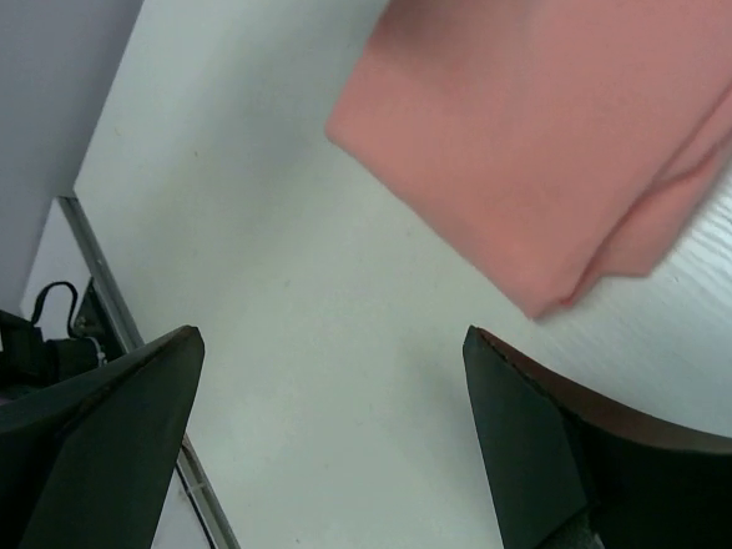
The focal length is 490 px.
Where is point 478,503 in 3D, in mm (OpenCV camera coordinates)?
(65, 133, 282)

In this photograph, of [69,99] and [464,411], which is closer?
[464,411]

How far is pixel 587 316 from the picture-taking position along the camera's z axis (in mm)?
255

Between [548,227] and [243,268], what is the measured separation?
0.275m

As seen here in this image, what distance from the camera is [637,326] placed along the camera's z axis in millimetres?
240

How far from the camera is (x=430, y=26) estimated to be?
29.0cm

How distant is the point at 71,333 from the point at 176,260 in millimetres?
241

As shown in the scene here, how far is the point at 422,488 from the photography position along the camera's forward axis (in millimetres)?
306

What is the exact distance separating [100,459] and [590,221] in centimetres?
22.3

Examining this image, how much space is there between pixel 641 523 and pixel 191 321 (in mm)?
471

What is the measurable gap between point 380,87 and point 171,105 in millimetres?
332

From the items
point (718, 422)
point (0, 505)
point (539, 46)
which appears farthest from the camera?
point (539, 46)

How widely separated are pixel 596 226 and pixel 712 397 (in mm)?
91

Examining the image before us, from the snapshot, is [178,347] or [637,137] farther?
[637,137]

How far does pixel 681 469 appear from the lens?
0.175 ft

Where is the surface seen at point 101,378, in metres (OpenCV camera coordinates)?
(-0.054, 0.021, 0.098)

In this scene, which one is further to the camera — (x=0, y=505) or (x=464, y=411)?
(x=464, y=411)

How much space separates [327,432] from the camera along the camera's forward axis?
0.359 m

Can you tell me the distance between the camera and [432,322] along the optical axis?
1.021ft

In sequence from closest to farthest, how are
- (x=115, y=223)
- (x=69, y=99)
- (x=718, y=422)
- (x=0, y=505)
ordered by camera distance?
(x=0, y=505), (x=718, y=422), (x=115, y=223), (x=69, y=99)

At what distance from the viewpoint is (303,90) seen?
1.326 ft

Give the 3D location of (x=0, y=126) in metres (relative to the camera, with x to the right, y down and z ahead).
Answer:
(-0.485, -0.196, 0.632)

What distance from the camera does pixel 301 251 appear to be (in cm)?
39.1
